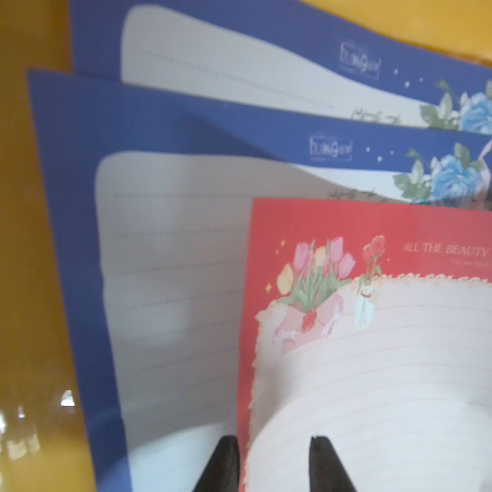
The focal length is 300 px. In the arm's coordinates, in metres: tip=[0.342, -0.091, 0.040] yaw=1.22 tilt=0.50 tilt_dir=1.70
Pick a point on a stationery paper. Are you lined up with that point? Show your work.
Stationery paper: pixel (428, 323)
Going straight down, the gripper lands at: (256, 422)
Gap right in the picture ≈ 0.070 m
Gap up in the picture ≈ 0.026 m
Picture right, in the arm's axes = (cos(yaw), sin(yaw)) = (cos(1.22), sin(1.22)) = (0.344, 0.939)
Picture up, in the arm's axes = (-sin(yaw), cos(yaw)) = (-0.939, 0.344)
Move = gap right × picture right + gap up × picture up = 0.070 × (0.344, 0.939) + 0.026 × (-0.939, 0.344) = (0.000, 0.075) m
Target = tip + move = (0.342, -0.091) + (0.000, 0.075) = (0.342, -0.016) m
Length of the move = √(0.000² + 0.075²) = 0.075 m
Lined up (within 0.02 m)? 0.075 ≥ 0.02, so no
